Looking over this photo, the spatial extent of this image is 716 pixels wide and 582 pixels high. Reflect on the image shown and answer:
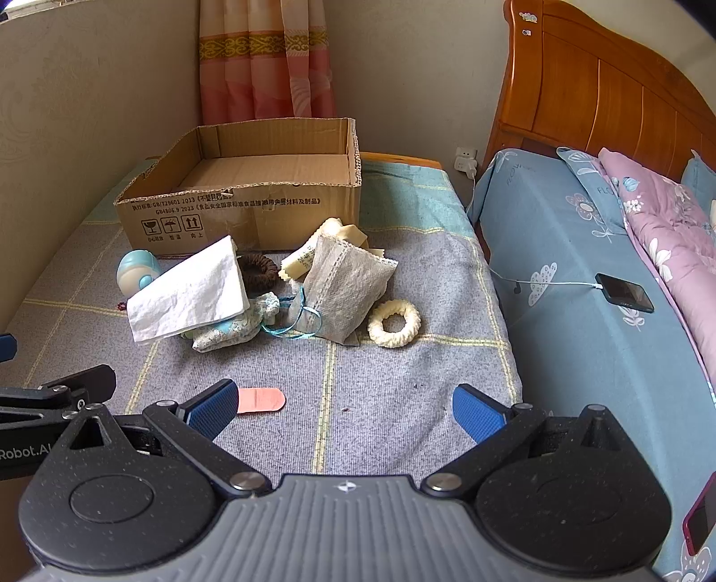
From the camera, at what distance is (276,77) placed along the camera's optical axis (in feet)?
2.261

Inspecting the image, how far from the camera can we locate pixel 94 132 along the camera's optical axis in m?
0.376

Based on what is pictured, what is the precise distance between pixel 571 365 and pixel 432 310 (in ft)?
1.513

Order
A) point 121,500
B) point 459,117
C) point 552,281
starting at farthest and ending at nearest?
point 459,117, point 552,281, point 121,500

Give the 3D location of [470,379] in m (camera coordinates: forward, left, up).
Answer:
(0.250, -0.100, -0.057)

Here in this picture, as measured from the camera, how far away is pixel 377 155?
52.5 cm

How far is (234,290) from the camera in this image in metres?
0.249

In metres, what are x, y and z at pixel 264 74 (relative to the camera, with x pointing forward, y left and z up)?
(0.672, 0.206, 0.588)

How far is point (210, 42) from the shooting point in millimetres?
591

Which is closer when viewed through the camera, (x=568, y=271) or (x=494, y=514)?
(x=494, y=514)

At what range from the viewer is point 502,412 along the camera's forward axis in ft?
0.327

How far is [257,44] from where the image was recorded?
0.607m

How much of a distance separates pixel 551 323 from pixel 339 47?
1089mm

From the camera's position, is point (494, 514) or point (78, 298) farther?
point (78, 298)

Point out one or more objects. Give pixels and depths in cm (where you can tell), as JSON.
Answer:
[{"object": "cream wrapper", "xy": [309, 257], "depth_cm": 27.6}, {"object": "cream knitted ring", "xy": [394, 323]}, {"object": "charging phone", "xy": [624, 291], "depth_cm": 50.2}, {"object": "patterned cloth", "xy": [233, 329], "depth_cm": 24.5}, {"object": "brown hair tie", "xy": [257, 268]}, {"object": "blue-capped round toy", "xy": [136, 271], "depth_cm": 26.1}]

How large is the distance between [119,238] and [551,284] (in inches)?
32.12

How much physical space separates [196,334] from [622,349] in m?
0.616

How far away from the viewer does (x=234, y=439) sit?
0.688 ft
